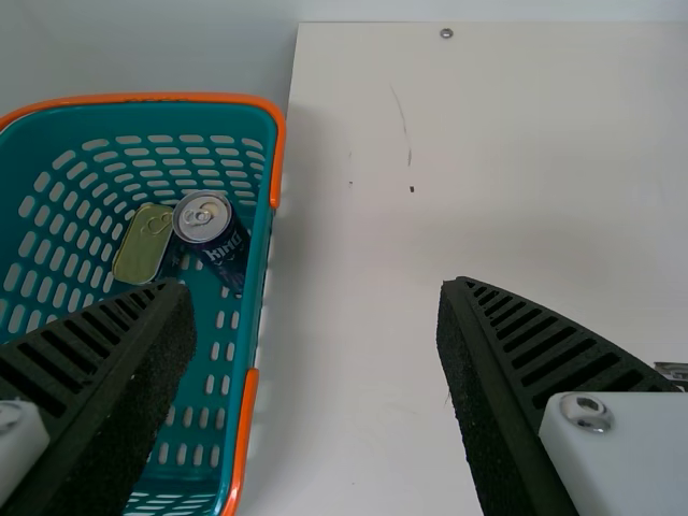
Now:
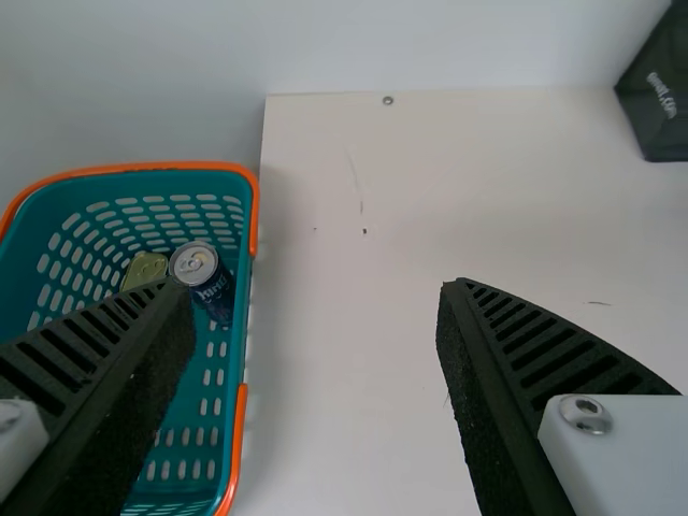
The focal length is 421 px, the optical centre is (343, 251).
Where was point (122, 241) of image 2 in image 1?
[125, 189]
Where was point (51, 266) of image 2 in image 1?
[36, 210]
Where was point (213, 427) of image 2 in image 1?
[219, 408]
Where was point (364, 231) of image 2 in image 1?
[412, 189]
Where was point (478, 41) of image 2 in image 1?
out of view
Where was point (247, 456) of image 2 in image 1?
[255, 454]
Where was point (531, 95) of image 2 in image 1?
[627, 31]
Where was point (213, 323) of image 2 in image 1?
[225, 289]
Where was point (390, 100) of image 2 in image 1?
[449, 33]
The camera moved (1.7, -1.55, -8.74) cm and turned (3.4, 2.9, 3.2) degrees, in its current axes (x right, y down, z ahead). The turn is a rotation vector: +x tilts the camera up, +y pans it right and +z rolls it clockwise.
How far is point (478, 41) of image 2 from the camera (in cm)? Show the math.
Same point in image 1: out of view, so can't triangulate
Depth by eye: about 51.6 cm
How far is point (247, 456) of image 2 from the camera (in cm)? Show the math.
Same point in image 1: (255, 454)
Lens distortion: small
Corrected for the turn = (255, 454) rotated by (-3.4, -2.9, -3.2) degrees = (242, 494)
Parallax in y = 494 - 456 = 38 px
Pixels from centre = 494 - 251 = 243 px
Depth = (focal length * move down - pixels from centre * move ahead) / parallax = (421 * (-1.55) - 243 * (-8.74)) / 38 = (-652.55 - (-2123.82)) / 38 = 1471.27 / 38 = 38.7 cm
